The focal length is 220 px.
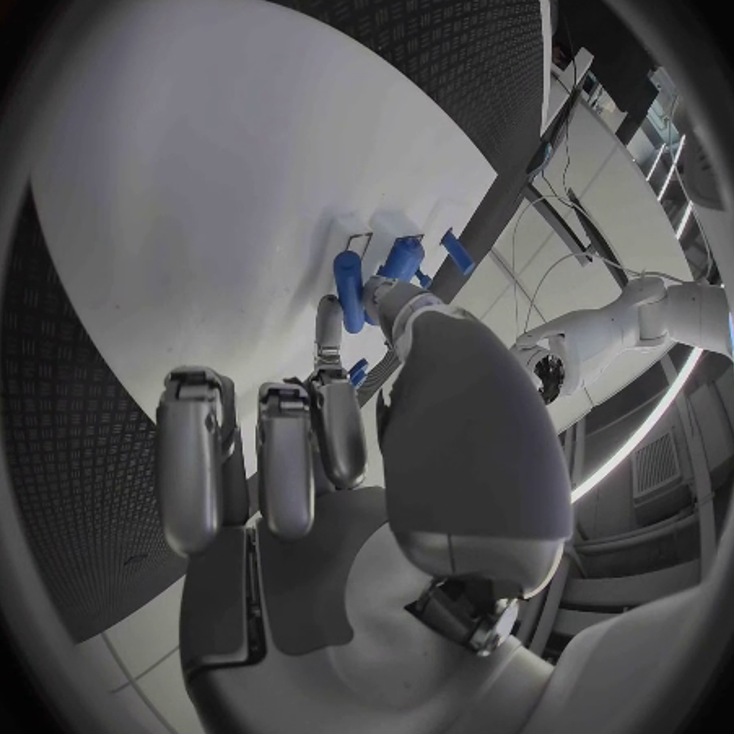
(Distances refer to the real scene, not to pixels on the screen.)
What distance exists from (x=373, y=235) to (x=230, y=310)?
0.084m

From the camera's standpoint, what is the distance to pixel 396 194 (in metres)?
0.126

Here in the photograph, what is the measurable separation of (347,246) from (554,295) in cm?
173.2

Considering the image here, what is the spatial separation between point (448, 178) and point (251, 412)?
237 mm

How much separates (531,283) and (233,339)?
1.755m

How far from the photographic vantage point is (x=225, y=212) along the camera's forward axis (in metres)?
0.059

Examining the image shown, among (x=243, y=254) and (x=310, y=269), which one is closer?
(x=243, y=254)

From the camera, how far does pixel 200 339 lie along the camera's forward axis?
85mm

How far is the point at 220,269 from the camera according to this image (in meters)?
0.073

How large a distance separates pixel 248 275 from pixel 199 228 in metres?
0.032

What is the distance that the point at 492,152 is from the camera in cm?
18.5

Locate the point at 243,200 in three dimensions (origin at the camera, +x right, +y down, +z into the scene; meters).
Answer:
(-0.044, -0.047, 0.062)

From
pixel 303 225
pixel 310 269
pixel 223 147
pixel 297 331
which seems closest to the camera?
pixel 223 147

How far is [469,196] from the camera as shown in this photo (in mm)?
216

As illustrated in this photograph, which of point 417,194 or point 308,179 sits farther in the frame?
point 417,194

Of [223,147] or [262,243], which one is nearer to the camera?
[223,147]

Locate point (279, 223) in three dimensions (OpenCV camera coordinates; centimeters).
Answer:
(-3.8, -4.9, 8.1)

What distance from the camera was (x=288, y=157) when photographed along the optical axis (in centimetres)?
6.3

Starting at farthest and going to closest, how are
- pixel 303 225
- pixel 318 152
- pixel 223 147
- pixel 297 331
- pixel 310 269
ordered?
pixel 297 331, pixel 310 269, pixel 303 225, pixel 318 152, pixel 223 147

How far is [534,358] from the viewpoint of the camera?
0.304m

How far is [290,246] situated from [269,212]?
22 millimetres

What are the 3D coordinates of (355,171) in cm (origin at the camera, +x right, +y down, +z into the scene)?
(-0.6, -7.6, 9.1)

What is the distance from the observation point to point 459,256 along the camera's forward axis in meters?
0.217
